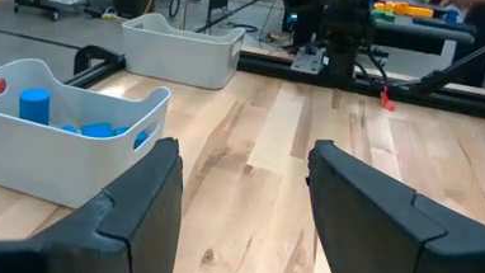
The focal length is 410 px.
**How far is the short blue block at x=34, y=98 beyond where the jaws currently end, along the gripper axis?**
about 30.5 centimetres

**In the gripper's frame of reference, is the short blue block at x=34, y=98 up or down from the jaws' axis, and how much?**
10.5 centimetres down

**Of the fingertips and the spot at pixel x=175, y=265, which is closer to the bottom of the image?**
the spot at pixel x=175, y=265

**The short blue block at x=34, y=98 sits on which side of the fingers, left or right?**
left

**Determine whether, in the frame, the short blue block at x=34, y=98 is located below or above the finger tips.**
above

